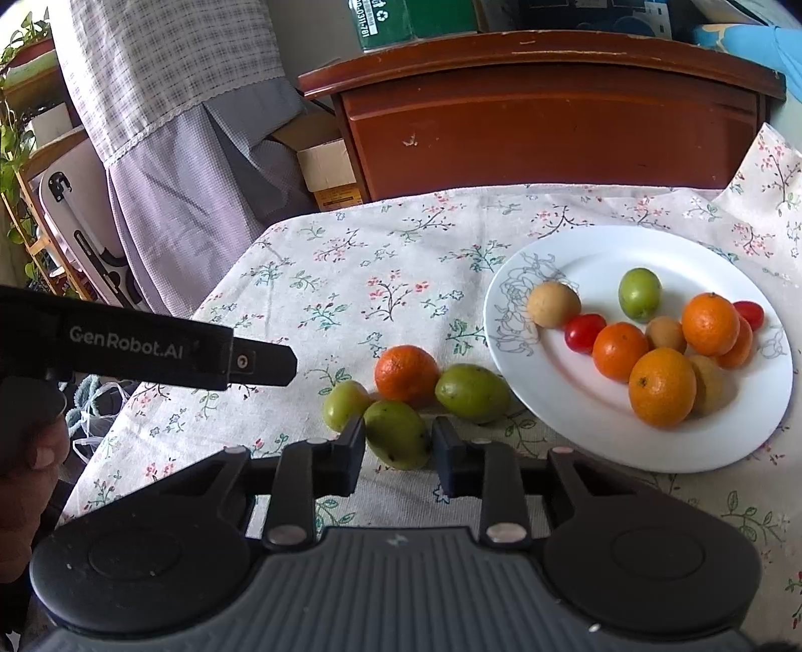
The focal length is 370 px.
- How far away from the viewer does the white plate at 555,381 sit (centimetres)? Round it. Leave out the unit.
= 17
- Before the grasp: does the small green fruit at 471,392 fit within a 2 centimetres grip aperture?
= no
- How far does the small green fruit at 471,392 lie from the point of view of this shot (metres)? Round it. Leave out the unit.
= 0.17
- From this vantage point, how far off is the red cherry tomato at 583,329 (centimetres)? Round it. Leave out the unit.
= 18
